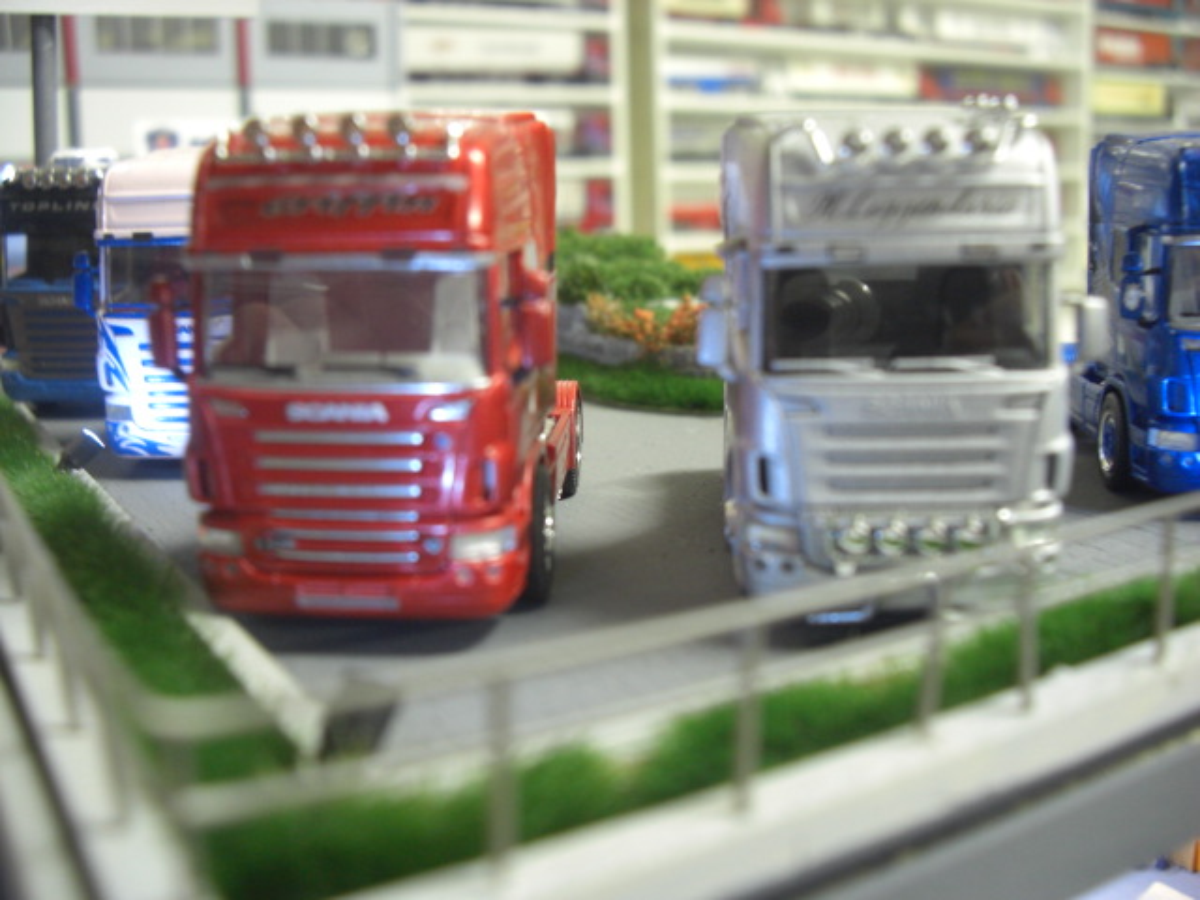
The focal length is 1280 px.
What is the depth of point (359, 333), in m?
0.204
